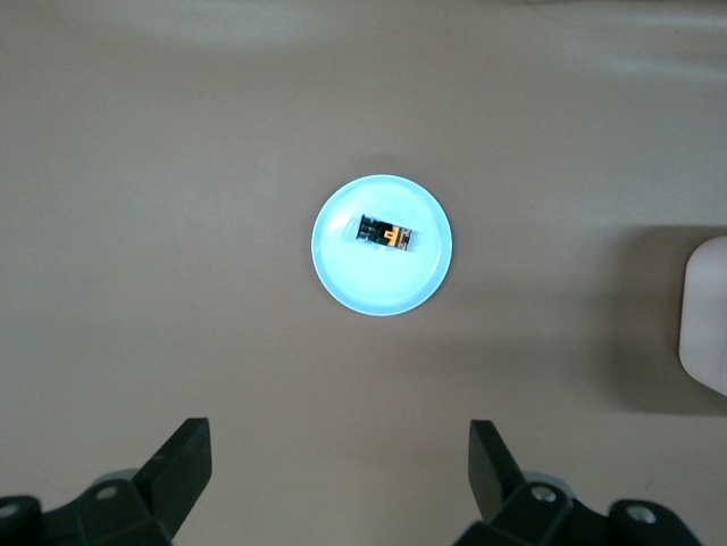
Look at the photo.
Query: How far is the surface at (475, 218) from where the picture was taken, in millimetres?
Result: Approx. 596 millimetres.
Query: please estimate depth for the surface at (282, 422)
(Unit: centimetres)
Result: Approx. 62.6 centimetres.
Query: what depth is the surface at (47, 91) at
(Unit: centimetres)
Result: Approx. 60.3 centimetres.
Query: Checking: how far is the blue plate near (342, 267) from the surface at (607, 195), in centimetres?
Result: Approx. 36.9 centimetres.
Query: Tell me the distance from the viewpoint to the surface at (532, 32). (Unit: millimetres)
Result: Approx. 575 millimetres.
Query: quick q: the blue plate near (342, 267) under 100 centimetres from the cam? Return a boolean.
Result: True
